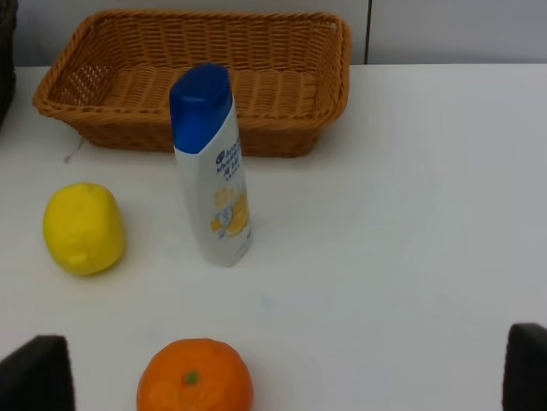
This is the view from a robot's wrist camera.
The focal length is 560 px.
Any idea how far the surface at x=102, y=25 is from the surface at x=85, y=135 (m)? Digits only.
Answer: 0.141
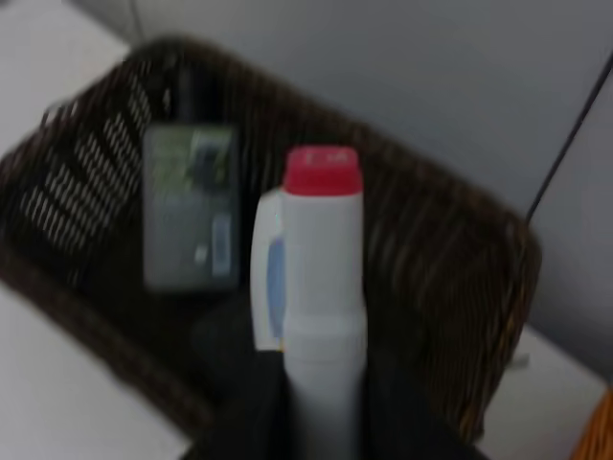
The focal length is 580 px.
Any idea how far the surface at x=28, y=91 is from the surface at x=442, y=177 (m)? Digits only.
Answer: 0.508
